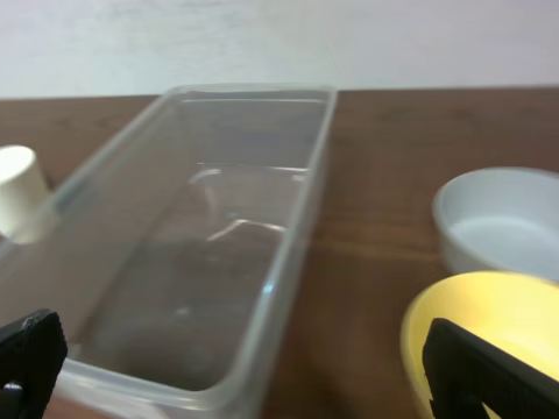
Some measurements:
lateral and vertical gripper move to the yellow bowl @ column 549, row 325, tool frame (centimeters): right 18.8 / down 8.9
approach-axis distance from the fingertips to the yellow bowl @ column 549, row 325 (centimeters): 10.7
